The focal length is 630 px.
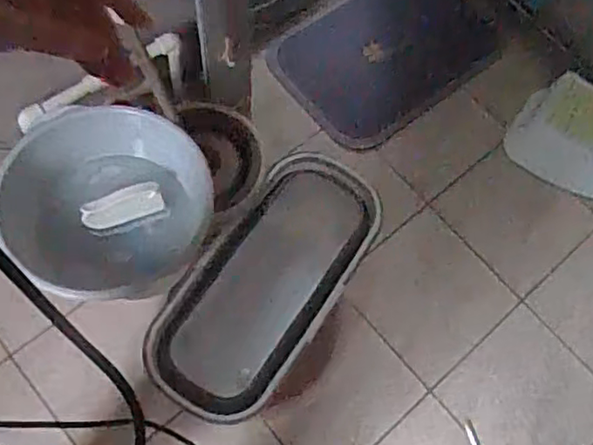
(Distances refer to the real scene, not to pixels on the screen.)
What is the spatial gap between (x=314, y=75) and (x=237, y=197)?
710mm

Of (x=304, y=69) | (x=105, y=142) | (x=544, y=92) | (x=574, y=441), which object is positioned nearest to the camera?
(x=105, y=142)

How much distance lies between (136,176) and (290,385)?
0.488 metres

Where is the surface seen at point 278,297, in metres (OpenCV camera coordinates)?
(-0.037, 0.157, 1.304)

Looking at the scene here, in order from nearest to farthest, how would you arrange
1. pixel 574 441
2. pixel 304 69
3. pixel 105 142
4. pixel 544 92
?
pixel 105 142, pixel 574 441, pixel 544 92, pixel 304 69

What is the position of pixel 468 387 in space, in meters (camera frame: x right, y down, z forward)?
(0.365, 0.351, 1.327)

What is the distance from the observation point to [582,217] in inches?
60.40

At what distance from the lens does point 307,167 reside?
52.69 inches

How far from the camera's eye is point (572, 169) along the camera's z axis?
4.975 ft

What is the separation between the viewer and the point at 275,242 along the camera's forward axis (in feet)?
4.451

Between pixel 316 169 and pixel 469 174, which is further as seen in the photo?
pixel 469 174

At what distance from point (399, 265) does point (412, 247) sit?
0.053m

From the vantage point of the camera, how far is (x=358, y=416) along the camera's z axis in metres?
1.286

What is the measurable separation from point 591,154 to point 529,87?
216 mm

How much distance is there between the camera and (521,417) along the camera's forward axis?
1.322 metres

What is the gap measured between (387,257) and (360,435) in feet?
1.399

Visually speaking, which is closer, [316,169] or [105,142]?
[105,142]

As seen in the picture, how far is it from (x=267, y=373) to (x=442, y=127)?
78.3 centimetres

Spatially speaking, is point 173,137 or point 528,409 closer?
point 173,137

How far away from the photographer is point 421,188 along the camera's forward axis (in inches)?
63.67

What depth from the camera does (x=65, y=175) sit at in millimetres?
1145

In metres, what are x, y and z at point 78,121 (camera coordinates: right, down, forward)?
(-0.399, -0.184, 1.143)

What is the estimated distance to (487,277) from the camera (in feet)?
4.764
